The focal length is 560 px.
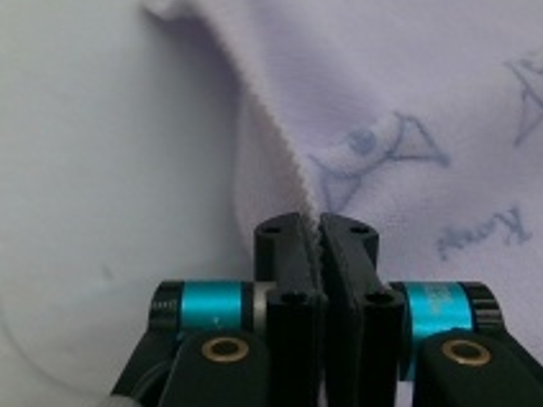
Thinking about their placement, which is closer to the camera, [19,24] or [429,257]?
[429,257]

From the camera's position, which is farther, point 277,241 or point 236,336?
point 277,241

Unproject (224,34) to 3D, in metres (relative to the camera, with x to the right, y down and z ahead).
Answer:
(-0.013, -0.046, 0.155)

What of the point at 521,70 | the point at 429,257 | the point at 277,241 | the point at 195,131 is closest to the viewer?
the point at 277,241

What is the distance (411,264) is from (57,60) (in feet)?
0.35

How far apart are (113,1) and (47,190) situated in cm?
7.0

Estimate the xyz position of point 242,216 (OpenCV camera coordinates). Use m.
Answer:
(-0.007, 0.003, 0.122)

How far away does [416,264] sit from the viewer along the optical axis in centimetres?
11.7

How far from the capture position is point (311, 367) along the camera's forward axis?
78 millimetres

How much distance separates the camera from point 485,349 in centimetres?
7.2

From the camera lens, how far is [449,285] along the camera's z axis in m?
0.09

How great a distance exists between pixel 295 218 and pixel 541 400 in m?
0.05

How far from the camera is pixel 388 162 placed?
13.2 centimetres

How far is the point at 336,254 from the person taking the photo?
0.09 m

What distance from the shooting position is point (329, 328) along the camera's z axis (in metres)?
0.09

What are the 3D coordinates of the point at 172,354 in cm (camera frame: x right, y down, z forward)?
(-1.4, 2.2, 7.8)

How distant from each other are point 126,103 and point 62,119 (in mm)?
17

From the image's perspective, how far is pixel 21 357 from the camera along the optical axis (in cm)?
10.5

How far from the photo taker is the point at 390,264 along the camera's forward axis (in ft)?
0.38

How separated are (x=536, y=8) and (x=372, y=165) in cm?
11.0

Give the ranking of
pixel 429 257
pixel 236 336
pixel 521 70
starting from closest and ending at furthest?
pixel 236 336 → pixel 429 257 → pixel 521 70

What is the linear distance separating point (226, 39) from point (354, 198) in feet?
0.20

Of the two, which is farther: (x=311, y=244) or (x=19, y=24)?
(x=19, y=24)
